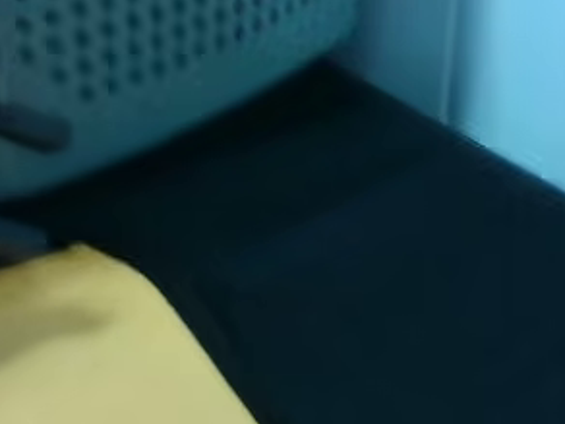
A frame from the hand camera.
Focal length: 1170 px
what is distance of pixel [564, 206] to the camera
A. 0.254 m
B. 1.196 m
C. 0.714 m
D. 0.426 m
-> D. 0.426 m
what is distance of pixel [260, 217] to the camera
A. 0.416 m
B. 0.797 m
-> A. 0.416 m
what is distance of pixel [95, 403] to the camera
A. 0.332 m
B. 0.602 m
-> A. 0.332 m
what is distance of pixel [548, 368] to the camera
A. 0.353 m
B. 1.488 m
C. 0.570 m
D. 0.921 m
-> A. 0.353 m
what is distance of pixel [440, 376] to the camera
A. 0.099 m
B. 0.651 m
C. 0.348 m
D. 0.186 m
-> C. 0.348 m
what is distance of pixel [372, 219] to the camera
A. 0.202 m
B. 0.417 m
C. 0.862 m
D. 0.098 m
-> B. 0.417 m
